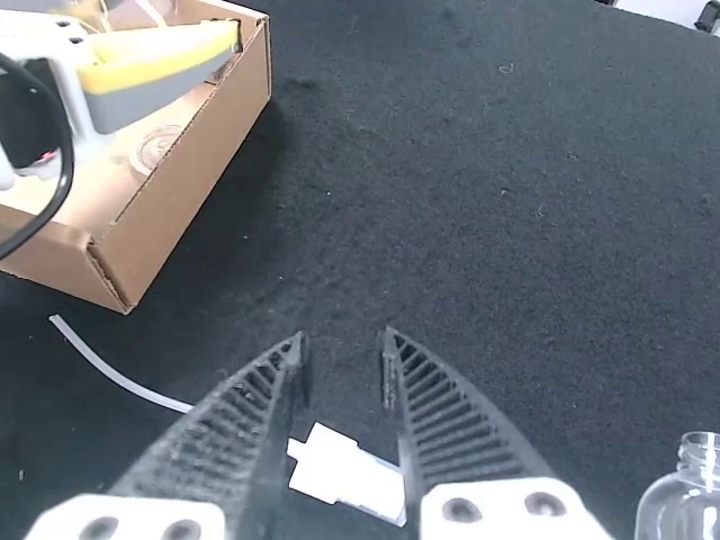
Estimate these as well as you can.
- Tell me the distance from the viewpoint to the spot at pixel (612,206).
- About 33.0 centimeters.
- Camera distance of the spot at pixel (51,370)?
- About 25.7 centimeters.
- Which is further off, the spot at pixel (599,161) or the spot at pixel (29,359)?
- The spot at pixel (599,161).
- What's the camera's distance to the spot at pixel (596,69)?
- About 39.8 centimeters.
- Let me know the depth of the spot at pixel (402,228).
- About 31.3 centimeters.
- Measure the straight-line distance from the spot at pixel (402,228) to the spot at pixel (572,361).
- About 12.1 centimeters.
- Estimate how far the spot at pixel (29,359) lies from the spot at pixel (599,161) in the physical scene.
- About 36.3 centimeters.
